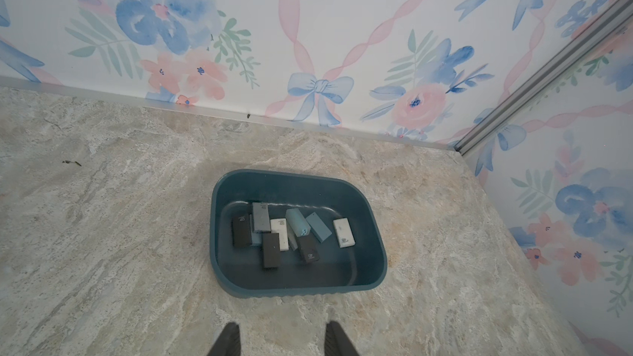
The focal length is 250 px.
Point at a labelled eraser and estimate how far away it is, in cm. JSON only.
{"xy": [278, 223], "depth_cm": 39.0}
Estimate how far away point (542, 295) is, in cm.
51.7
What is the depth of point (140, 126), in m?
0.42
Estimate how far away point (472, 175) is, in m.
0.68
